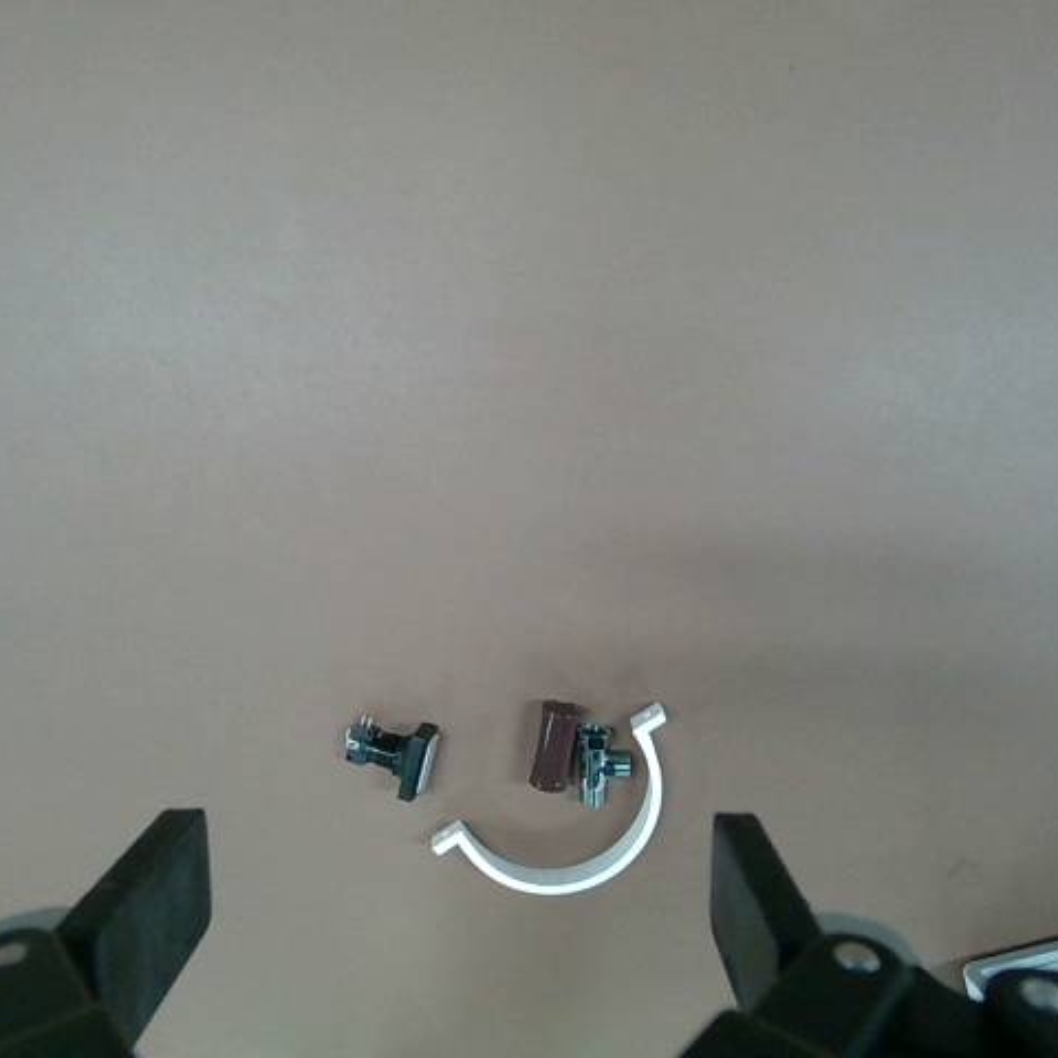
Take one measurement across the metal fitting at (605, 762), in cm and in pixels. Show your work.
True size ≈ 5.0 cm
Edges: (605, 726), (605, 794)
Size in pixels = 794 − 726 = 68 px
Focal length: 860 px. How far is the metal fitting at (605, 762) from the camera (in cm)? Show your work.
Distance = focal length × true size / size in pixels = 860 × 5.0 / 68 = 63.2 cm
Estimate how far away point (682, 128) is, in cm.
58.4
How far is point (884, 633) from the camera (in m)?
0.634
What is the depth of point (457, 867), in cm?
65.4
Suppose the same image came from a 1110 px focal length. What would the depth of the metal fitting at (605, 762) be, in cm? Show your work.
Distance = focal length × true size / size in pixels = 1110 × 5.0 / 68 = 81.6 cm
